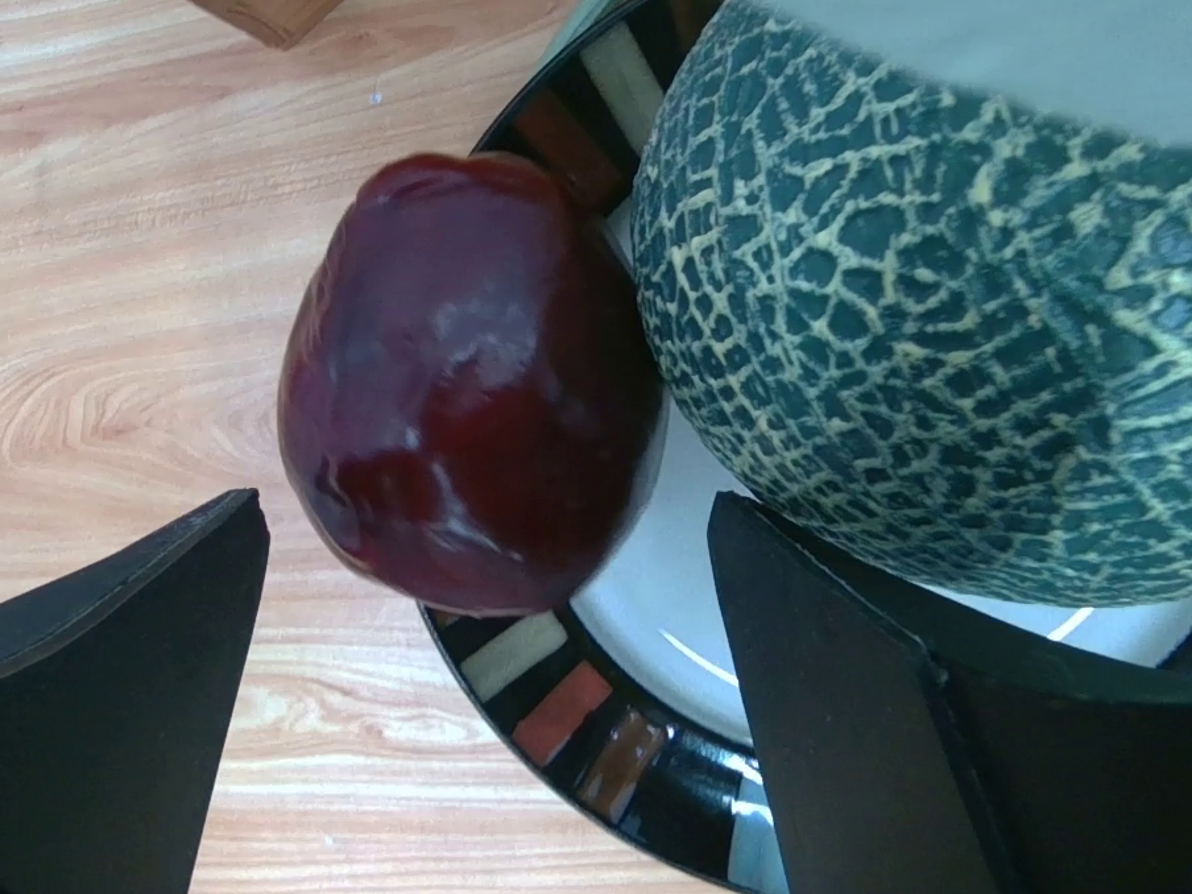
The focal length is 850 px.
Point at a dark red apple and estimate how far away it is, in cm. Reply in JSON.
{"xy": [468, 385], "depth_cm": 12.0}
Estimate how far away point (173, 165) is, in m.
0.237
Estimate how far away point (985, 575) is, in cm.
9.9
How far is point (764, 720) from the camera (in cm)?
12.3
